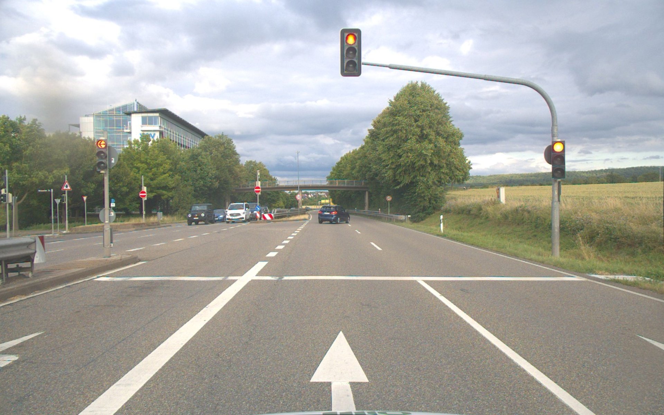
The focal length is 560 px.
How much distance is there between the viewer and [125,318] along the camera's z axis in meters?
7.65

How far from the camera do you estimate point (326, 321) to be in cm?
733

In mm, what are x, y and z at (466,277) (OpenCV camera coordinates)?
(2788, 1502, 12068)

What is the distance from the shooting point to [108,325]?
714cm

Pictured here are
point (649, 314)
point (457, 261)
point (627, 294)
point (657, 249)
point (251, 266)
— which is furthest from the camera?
point (657, 249)

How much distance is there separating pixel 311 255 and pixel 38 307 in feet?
30.6

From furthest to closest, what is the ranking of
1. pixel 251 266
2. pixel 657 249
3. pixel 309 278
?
pixel 657 249 → pixel 251 266 → pixel 309 278

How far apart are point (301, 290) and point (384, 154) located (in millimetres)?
45225

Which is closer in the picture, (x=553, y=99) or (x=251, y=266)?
(x=251, y=266)

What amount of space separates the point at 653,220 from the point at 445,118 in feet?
136

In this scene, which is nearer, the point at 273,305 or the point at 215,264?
the point at 273,305

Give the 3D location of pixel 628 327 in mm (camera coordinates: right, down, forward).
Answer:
(3692, 1490, 7094)

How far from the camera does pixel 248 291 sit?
393 inches

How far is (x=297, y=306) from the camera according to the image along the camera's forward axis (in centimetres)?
841

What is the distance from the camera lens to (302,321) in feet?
24.1

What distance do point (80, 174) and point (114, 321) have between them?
59.7 metres

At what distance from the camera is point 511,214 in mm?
31358

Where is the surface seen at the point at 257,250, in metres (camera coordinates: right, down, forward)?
(-2.77, 1.52, 19.32)

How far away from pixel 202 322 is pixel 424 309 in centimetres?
318

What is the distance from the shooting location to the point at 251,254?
1788 cm

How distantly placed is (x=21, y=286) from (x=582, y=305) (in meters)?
9.40

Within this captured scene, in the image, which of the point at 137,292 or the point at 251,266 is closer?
the point at 137,292

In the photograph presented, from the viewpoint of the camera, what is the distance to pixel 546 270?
13.3 metres
